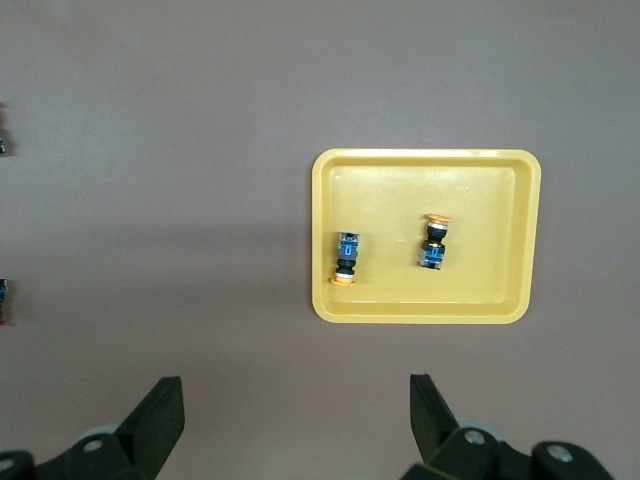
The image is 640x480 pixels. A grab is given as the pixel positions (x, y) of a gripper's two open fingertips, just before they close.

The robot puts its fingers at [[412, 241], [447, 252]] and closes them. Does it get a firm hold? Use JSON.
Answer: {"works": true}

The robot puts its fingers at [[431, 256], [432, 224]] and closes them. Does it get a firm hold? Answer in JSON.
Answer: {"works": false, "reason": "too_narrow"}

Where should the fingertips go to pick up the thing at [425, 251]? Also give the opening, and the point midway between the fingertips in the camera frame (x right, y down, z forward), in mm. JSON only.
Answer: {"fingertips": [[416, 236], [447, 245]], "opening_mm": 50, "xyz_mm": [169, -1, 596]}

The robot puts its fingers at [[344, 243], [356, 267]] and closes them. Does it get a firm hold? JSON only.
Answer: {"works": false, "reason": "too_narrow"}

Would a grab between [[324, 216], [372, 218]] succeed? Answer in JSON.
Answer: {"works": false, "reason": "misses"}

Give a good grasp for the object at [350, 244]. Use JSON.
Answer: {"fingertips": [[330, 255], [361, 257]]}

